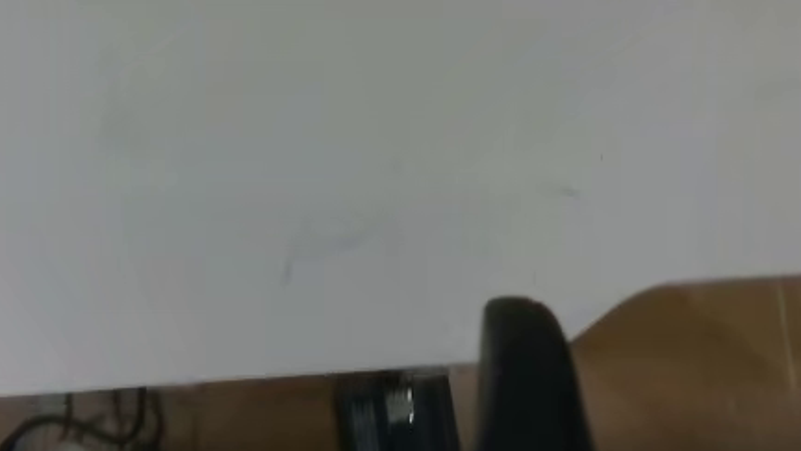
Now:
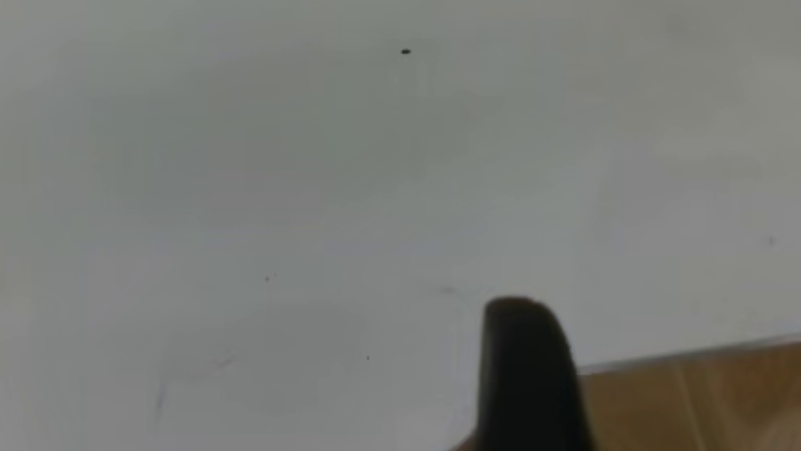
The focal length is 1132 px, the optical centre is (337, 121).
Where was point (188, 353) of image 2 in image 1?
[312, 228]
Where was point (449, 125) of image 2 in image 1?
[586, 23]
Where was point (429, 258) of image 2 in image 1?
[552, 158]
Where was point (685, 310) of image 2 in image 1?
out of view
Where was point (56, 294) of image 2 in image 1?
[191, 160]
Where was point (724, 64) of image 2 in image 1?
out of view
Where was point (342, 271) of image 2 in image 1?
[465, 163]
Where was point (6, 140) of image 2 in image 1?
[147, 5]
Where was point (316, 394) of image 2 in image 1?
[431, 278]
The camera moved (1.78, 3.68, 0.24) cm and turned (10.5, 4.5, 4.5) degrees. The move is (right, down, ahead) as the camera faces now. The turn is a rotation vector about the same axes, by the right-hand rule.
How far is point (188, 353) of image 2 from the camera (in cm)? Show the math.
In image 1: (312, 228)
Lens distortion: small
With the camera's turn undone = (312, 228) rotated by (-10.5, -4.5, -4.5) degrees = (237, 450)
Disparity in y = 450 − 353 = 97 px
Pixels from centre = 450 − 121 = 329 px
Depth = (focal length × move down − pixels from centre × move ahead) / disparity = (1132 × 3.68 − 329 × 0.24) / 97 = (4165.76 − 78.96) / 97 = 4086.8 / 97 = 42.1 cm
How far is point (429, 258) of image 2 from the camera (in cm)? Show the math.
In image 1: (552, 158)
Lens distortion: small
With the camera's turn undone = (552, 158) rotated by (-10.5, -4.5, -4.5) degrees = (475, 354)
Disparity in y = 354 − 258 = 96 px
Pixels from centre = 354 − 121 = 233 px
Depth = (focal length × move down − pixels from centre × move ahead) / disparity = (1132 × 3.68 − 233 × 0.24) / 96 = (4165.76 − 55.92) / 96 = 4109.84 / 96 = 42.8 cm
